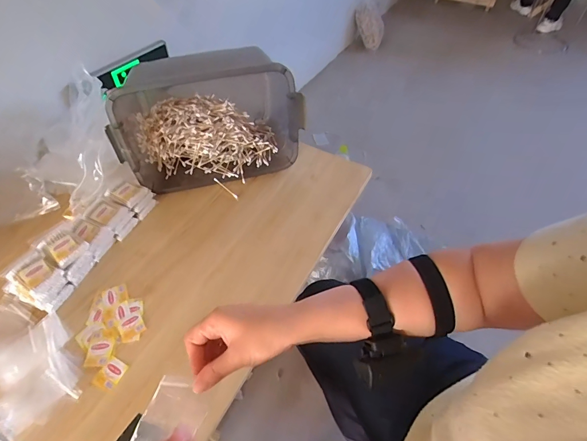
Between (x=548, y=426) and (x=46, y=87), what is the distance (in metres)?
1.86

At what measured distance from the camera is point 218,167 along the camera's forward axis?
816 millimetres

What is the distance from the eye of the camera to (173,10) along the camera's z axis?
1240mm

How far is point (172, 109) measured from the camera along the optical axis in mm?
785

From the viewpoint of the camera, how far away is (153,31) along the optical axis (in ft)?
4.45

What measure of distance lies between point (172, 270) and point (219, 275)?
9.0 centimetres

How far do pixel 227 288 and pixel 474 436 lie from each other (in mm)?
493

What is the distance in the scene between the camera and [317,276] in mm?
1015

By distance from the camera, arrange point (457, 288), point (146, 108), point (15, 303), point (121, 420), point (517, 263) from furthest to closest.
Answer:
point (146, 108) → point (15, 303) → point (121, 420) → point (457, 288) → point (517, 263)

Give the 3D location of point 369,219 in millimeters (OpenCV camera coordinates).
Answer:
(247, -5, 1118)

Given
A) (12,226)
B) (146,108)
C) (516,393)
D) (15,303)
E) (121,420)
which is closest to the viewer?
(516,393)

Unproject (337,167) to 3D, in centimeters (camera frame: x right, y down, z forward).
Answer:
(10.7, -13.2, 83.4)

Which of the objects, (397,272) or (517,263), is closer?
(517,263)

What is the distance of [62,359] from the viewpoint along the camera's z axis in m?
0.54

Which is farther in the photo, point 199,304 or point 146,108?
point 146,108

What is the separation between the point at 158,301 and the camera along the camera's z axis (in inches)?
24.26

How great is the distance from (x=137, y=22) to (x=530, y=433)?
1.61 metres

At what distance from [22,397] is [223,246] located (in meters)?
0.39

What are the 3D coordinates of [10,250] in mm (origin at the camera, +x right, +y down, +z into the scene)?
(-591, 63, 698)

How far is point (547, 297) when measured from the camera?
0.27 metres

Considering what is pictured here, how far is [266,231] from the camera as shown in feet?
2.39

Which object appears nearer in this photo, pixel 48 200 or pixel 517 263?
pixel 517 263

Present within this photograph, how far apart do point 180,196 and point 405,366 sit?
1.953 feet
